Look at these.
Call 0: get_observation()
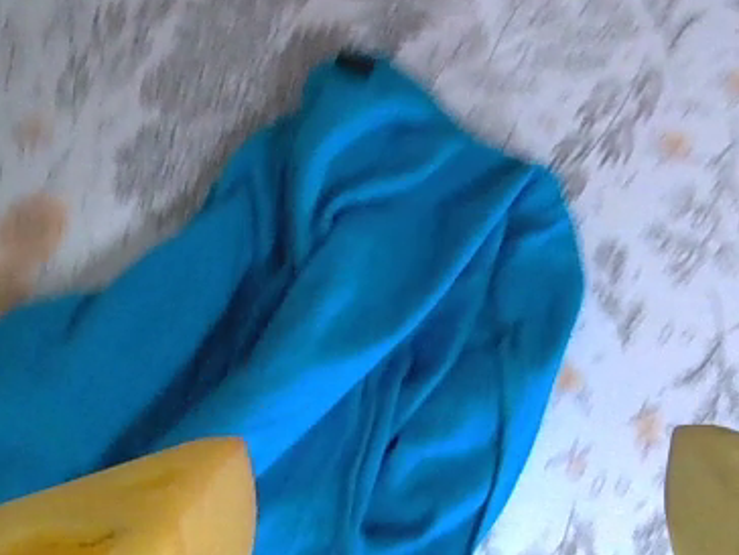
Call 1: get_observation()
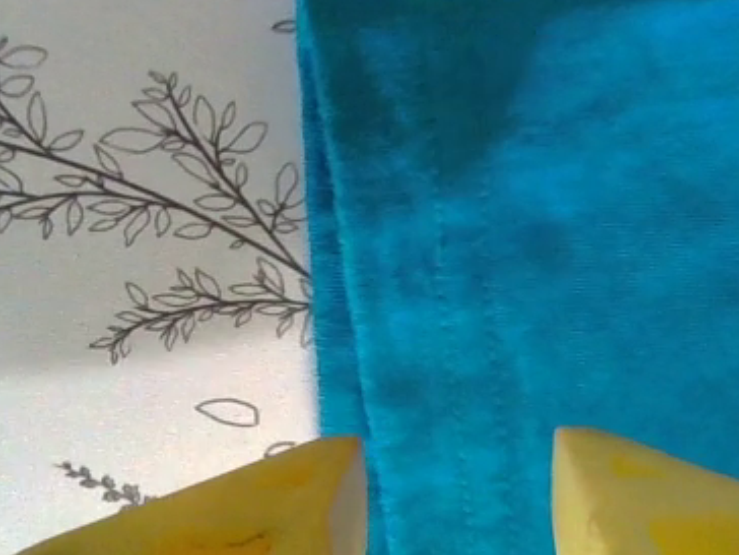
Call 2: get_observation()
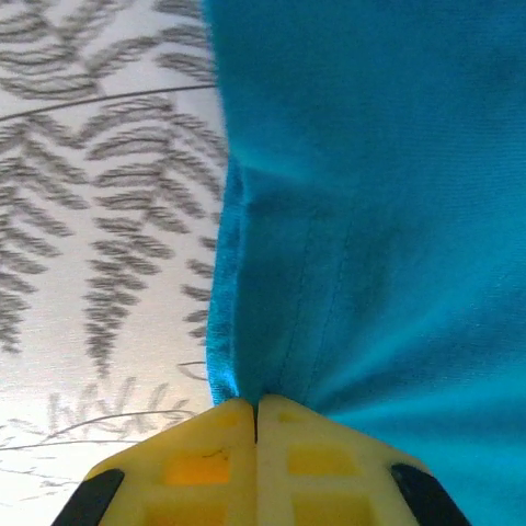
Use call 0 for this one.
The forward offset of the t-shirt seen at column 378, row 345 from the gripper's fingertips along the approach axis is 18.7 centimetres.
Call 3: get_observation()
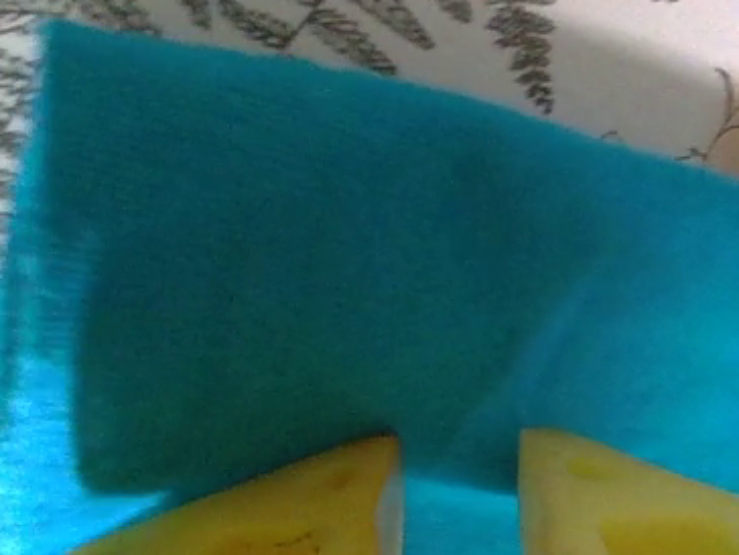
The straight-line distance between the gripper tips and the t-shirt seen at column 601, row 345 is 2.3 centimetres.
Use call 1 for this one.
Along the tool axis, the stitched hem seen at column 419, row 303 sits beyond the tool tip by 2.4 centimetres.
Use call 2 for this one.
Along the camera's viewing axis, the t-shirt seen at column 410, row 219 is 8.4 centimetres out.
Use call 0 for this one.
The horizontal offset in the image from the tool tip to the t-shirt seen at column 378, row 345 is 2.9 centimetres left.
